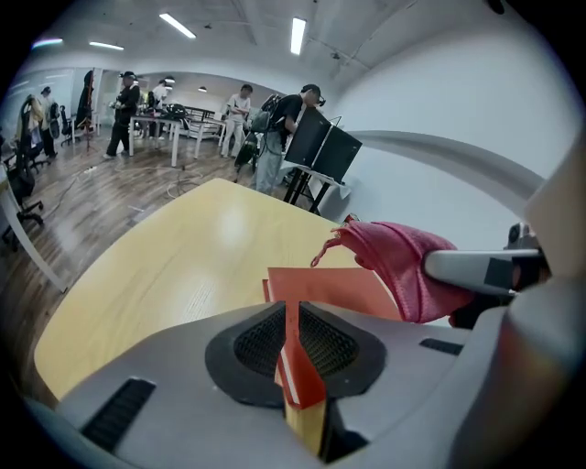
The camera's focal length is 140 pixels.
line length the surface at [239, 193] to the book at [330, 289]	0.36 metres.
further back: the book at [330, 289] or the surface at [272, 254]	The surface at [272, 254].
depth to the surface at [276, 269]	0.19 metres.
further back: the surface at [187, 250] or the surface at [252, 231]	The surface at [252, 231].
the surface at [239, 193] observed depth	0.40 metres.
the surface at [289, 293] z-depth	0.17 metres.
